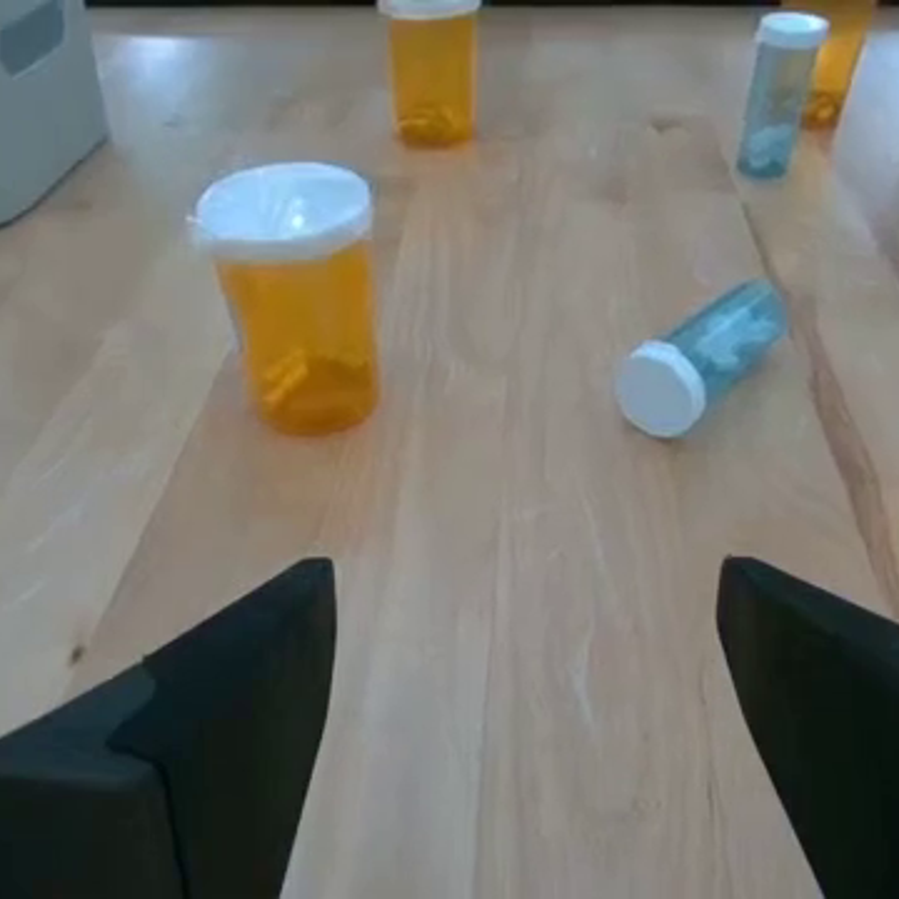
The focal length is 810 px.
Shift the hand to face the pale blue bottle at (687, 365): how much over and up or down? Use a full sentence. Getting the TCP in line with the pale blue bottle at (687, 365) takes 5.1 cm to the right and 0.4 cm up.
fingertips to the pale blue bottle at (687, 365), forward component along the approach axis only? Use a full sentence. Along the gripper's pointing direction, the pale blue bottle at (687, 365) lies ahead of the fingertips by 11.9 cm.
